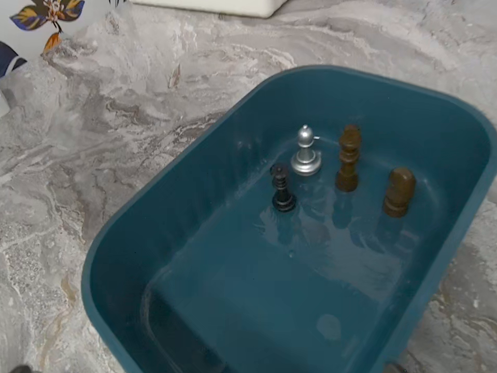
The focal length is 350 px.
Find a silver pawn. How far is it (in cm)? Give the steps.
Position in the image: (306, 162)
Endpoints: (302, 175), (312, 133)
Apparent size = sqrt((312 - 302)^2 + (175 - 133)^2) = 43 px
True size: about 3.4 cm
Distance = focal length * true size / apparent size = 350 * 3.4 / 43 = 27.7 cm
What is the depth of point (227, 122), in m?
0.27
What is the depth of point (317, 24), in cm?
46.0
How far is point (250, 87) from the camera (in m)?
0.40
